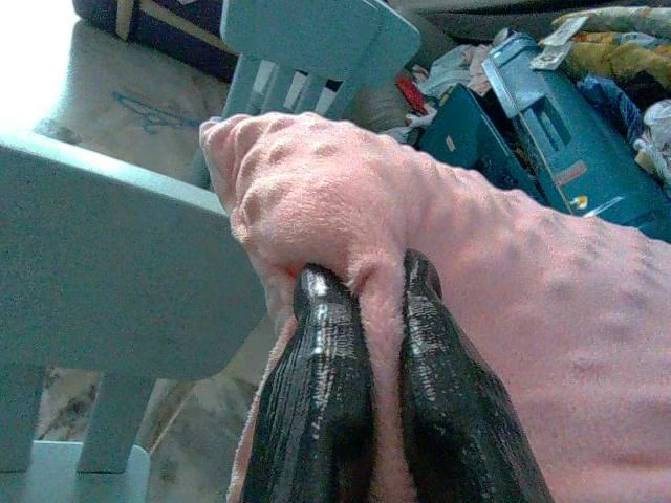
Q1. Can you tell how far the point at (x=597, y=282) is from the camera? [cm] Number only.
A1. 13.8

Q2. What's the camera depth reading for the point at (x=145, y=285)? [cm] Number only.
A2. 33.6

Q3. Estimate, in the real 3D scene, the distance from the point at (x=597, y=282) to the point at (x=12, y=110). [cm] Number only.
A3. 143.8

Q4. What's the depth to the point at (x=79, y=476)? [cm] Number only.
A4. 46.8

